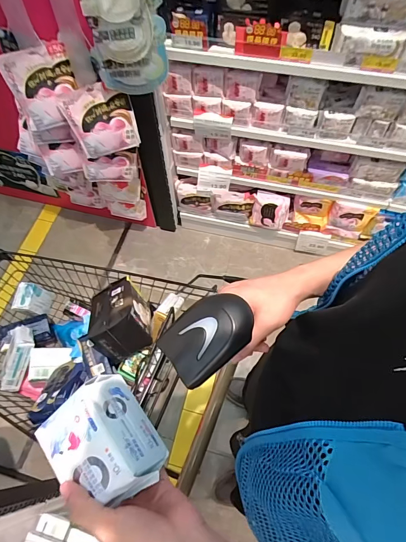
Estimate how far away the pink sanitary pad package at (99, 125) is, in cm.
118.9
